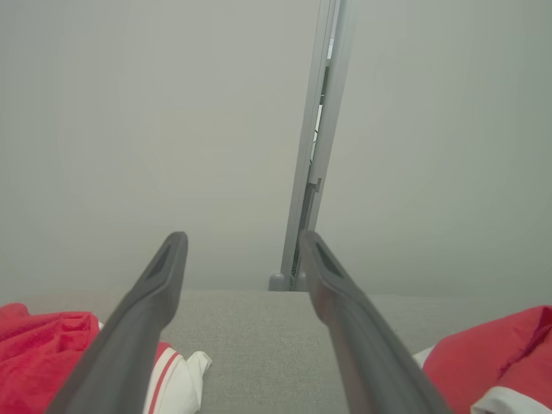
Kindly provide the distance between the shirt seen at (23, 356) and the shorts seen at (513, 356).
44.2 cm
Kindly provide the distance between point (419, 57) and point (236, 68).
39.1 cm
Kindly provide the distance between point (57, 356) and point (167, 131).
49.3 cm
Kindly provide the distance between point (463, 375) and point (62, 179).
77.5 cm
What's the camera's distance to the shorts seen at (513, 356)?
26.5 cm
Looking at this photo, is point (419, 57) farther from the camera than the shirt seen at (23, 356)? Yes or no?
yes
